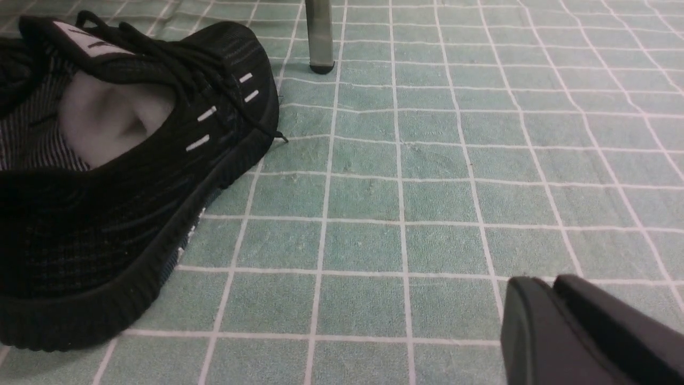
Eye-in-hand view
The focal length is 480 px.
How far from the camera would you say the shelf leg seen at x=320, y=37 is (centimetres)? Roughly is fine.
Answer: About 40 cm
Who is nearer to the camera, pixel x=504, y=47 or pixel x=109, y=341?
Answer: Pixel x=109, y=341
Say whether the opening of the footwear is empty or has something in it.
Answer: Something pale is visible inside the opening.
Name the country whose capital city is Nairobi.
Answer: Nairobi is the capital of Kenya.
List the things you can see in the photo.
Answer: There is a black shoe, a grey leg or post, a green surface with a grid of pale lines, and a dark gripper part at the lower right edge.
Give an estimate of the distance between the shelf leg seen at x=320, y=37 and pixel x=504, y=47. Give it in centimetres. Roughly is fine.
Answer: About 18 cm
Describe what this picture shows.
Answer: A black shoe with pale stitch-like marks sits at the left on a green surface with a grid of pale lines, with a grey post at the top and part of a dark gripper at the lower right.
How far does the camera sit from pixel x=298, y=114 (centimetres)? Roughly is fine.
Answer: About 37 cm
